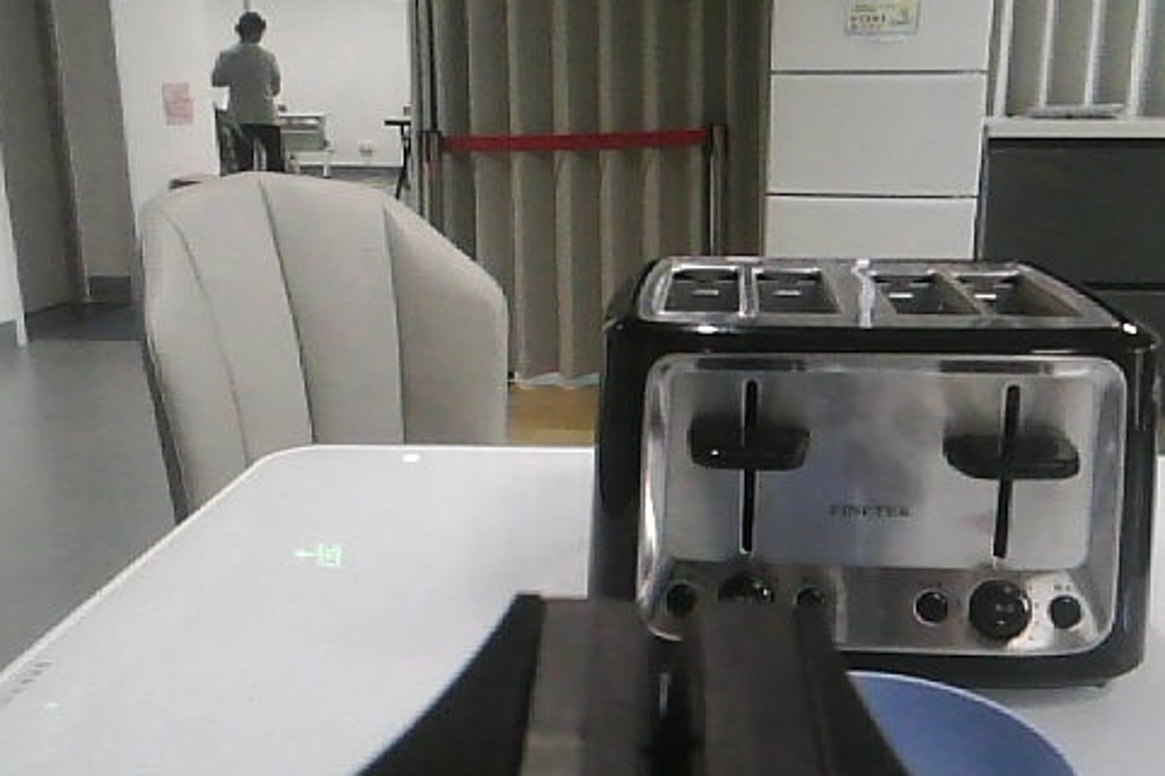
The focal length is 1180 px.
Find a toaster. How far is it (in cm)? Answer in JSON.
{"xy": [905, 446], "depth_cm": 53.5}
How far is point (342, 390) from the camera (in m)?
1.617
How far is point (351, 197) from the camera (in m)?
1.644
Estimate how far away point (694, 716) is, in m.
0.094
